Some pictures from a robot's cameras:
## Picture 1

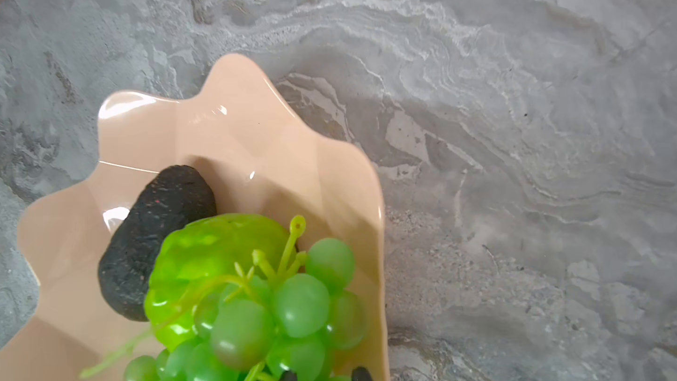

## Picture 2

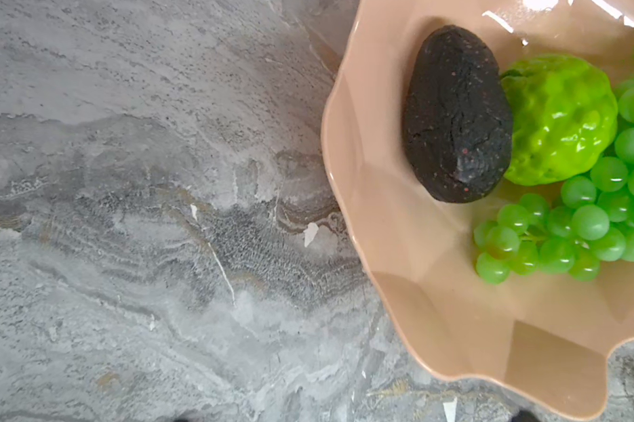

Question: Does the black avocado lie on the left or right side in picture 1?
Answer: Left.

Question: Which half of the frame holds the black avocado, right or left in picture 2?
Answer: Right.

